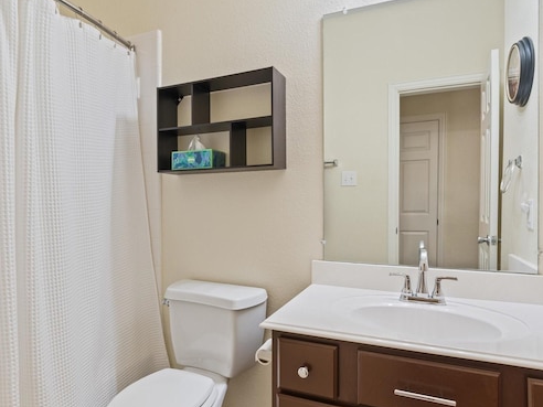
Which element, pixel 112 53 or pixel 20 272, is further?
pixel 112 53

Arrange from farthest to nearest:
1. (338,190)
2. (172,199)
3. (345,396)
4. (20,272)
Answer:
(172,199), (338,190), (20,272), (345,396)

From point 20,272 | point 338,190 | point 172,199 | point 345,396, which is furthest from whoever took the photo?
point 172,199

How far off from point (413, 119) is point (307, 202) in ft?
1.73

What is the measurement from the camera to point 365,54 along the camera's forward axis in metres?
1.48

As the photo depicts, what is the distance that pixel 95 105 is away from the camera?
158cm

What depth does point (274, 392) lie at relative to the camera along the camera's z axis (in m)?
1.04

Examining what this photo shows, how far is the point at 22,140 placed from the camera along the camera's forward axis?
1239mm

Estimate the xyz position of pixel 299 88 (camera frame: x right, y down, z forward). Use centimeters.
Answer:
(12, -50, 157)

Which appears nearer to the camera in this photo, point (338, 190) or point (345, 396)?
point (345, 396)

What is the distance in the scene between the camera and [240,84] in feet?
5.43

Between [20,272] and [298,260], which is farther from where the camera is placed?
[298,260]

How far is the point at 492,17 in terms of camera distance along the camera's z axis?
52.1 inches

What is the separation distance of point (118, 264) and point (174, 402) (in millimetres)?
718

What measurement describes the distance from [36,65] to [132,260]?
93 centimetres

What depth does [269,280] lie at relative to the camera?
1618 millimetres

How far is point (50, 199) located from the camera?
1.33m

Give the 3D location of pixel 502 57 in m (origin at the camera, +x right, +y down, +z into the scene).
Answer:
(0.82, -0.51, 1.32)

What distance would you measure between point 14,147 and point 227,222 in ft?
2.94

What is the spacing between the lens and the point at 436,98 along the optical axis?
4.56 ft

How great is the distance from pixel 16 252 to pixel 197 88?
102cm

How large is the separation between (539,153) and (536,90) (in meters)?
0.21

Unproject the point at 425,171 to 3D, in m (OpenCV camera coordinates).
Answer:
(0.59, -0.12, 1.40)
